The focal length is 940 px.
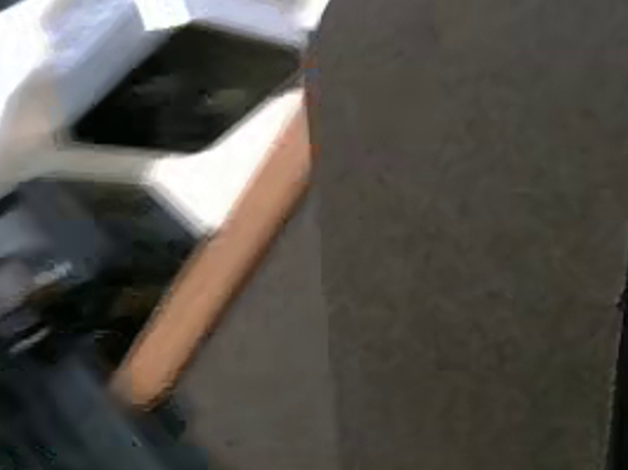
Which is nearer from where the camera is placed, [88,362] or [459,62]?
[459,62]

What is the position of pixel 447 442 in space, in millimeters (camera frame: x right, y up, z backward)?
(16, -26, -120)

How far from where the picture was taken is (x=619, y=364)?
11.1 cm

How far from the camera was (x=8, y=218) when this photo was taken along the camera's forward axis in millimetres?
179

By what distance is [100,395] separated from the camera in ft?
0.555

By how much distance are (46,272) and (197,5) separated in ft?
0.189

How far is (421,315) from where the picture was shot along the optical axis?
4.60 inches

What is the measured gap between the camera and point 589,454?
4.48 inches

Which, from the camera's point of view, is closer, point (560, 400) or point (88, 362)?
point (560, 400)

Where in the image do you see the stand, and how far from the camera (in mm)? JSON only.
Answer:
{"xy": [492, 209], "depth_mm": 111}

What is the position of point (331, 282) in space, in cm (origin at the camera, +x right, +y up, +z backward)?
(0.2, -0.6, -12.0)

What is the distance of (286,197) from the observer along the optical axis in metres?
0.148

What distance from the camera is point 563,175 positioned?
10.7 cm

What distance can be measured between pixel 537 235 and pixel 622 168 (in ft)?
0.038

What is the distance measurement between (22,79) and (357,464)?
97 millimetres

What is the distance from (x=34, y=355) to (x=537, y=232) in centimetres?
10.3

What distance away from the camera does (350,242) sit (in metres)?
0.118
